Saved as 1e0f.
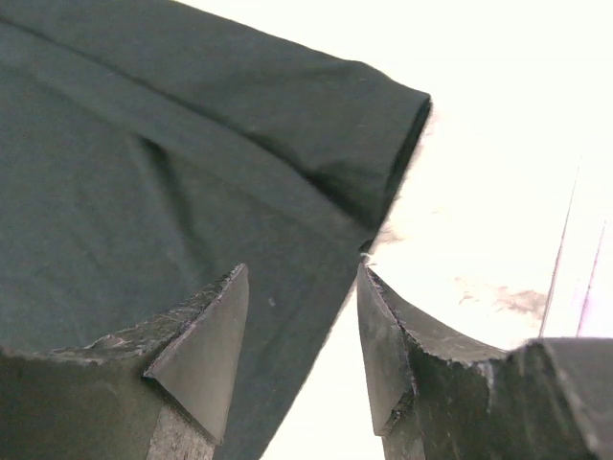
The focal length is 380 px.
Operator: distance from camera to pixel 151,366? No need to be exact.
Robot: 0.06 metres.
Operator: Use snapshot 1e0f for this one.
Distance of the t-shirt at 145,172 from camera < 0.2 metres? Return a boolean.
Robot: False
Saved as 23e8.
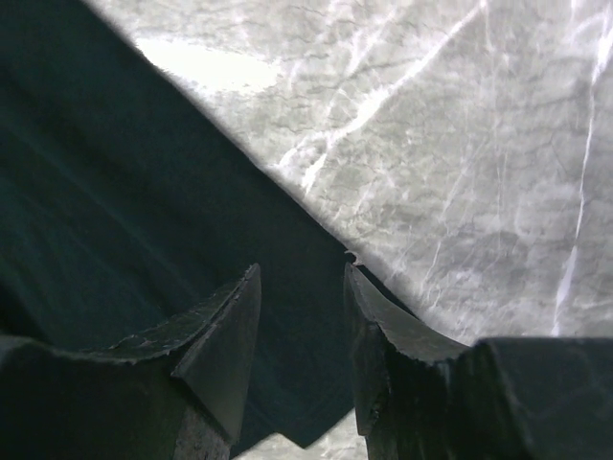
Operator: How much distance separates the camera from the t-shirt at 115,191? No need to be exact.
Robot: 0.22 metres.
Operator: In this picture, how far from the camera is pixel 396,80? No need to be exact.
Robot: 0.18 metres.
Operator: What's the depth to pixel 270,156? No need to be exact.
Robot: 0.20 metres.
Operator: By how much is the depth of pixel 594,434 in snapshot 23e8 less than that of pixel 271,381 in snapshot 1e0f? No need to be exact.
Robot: 0.20 metres.
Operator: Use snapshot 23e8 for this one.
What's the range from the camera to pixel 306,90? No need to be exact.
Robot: 0.19 metres.
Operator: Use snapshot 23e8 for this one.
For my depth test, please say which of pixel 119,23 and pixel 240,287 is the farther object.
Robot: Pixel 119,23.
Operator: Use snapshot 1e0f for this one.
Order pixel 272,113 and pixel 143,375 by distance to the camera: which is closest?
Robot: Pixel 143,375.
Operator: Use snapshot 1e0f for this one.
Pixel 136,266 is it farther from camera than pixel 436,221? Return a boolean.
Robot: True
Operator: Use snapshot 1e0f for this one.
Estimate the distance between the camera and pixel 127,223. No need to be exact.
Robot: 0.25 metres.
